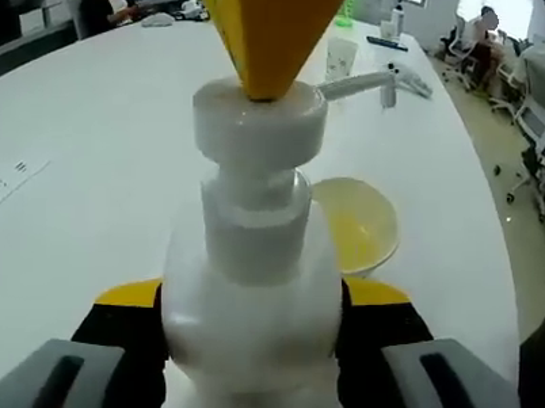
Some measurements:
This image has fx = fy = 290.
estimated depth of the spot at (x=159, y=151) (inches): 13.2
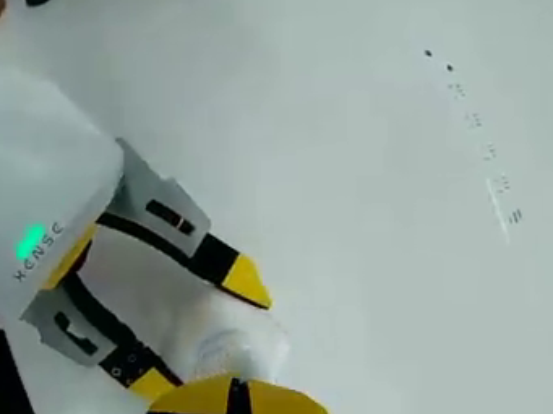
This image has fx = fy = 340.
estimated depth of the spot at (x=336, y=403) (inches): 11.5
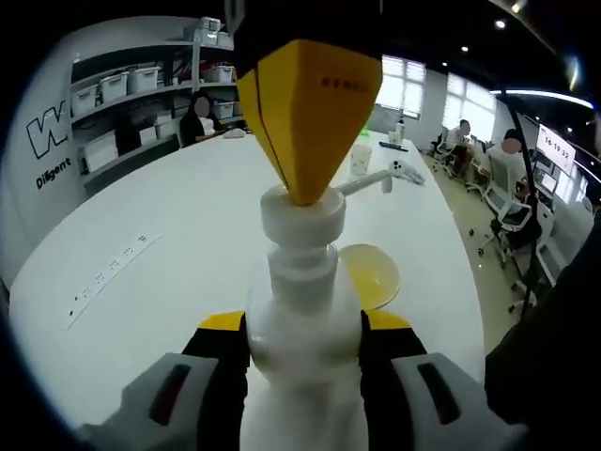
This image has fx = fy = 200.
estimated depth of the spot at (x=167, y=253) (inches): 11.0
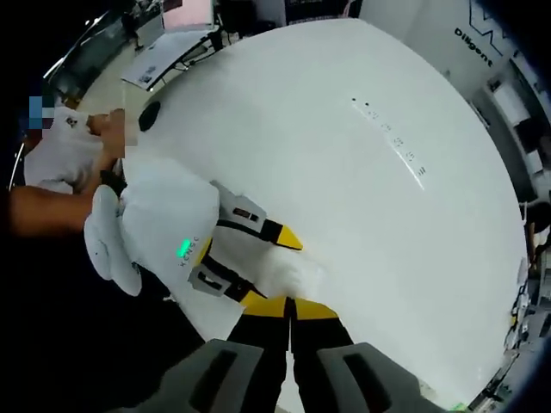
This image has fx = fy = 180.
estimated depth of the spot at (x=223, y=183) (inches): 13.5
